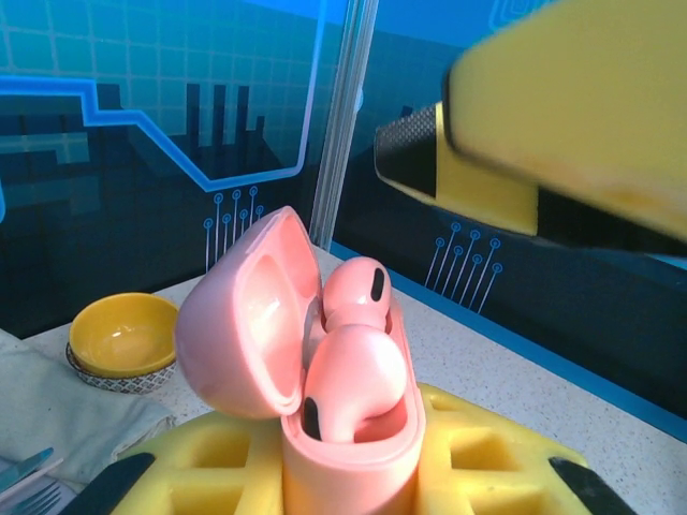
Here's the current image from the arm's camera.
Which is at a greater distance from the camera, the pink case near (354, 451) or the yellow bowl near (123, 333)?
yellow bowl
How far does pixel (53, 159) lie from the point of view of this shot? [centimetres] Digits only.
45.1
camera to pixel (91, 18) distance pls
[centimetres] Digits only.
42.8
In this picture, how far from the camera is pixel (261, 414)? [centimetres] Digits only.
5.4
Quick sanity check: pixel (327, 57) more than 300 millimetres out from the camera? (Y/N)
Y
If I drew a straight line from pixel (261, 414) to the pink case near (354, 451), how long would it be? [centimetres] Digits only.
1.3
